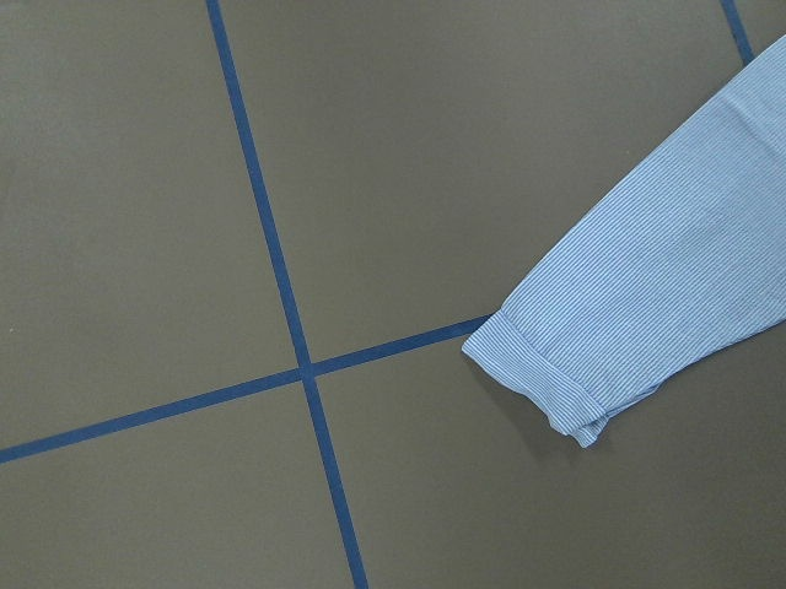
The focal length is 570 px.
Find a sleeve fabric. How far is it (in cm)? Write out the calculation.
Position in the image: (669, 273)
Opposite edges: (617, 185), (753, 334)
Span in pixels = sqrt((753 - 617)^2 + (334 - 185)^2) = 202 px
Real span ≈ 14.8 cm
Depth = focal length * real span / span in pixels = 570 * 14.8 / 202 = 41.8 cm
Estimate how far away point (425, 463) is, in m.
0.424
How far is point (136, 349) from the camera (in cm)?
44.1
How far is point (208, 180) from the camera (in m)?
0.452
